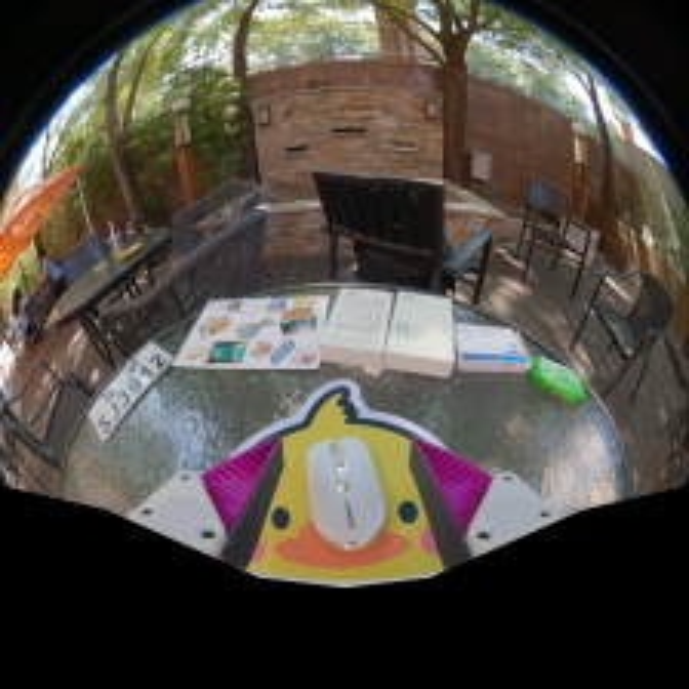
Quick one: depth of point (158, 472)?
1: 58 millimetres
2: 205 millimetres
3: 109 millimetres
2

How far from point (158, 472) is point (509, 312)?
1: 9842 millimetres
2: 5658 millimetres
3: 3252 millimetres
4: 1870 millimetres
4

Which is nearer to us in this shot, point (290, 481) or point (509, 312)?
1: point (509, 312)
2: point (290, 481)
2

